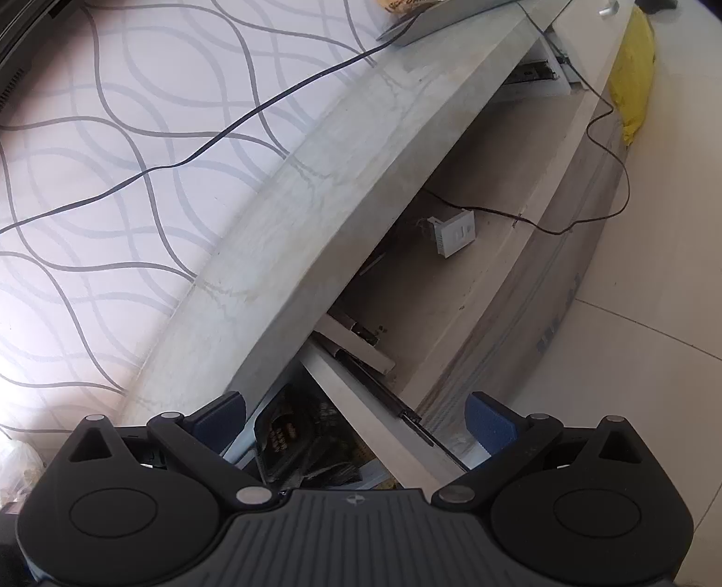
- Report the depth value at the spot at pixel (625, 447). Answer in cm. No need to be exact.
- Roughly 7 cm.
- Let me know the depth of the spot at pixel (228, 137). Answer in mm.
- The depth is 489 mm.
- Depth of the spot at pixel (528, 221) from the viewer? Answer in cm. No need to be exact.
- Somewhere near 32 cm.
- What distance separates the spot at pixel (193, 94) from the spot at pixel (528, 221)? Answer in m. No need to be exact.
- roughly 0.51 m
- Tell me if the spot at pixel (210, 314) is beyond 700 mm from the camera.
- Nope.
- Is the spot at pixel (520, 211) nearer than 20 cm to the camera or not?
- Nope.
